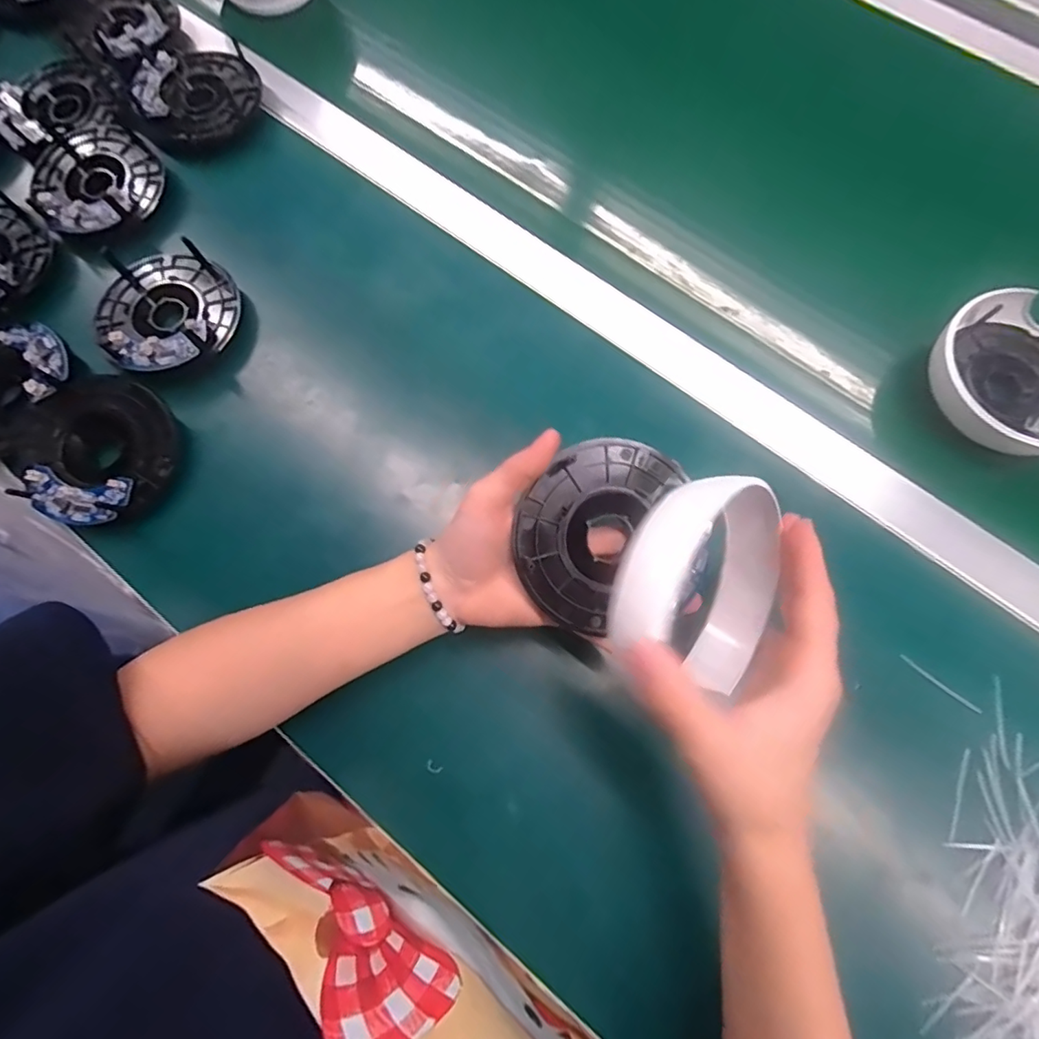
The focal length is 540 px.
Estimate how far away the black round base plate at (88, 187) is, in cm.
43.5
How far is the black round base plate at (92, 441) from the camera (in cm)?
37.4
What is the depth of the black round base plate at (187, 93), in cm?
46.2
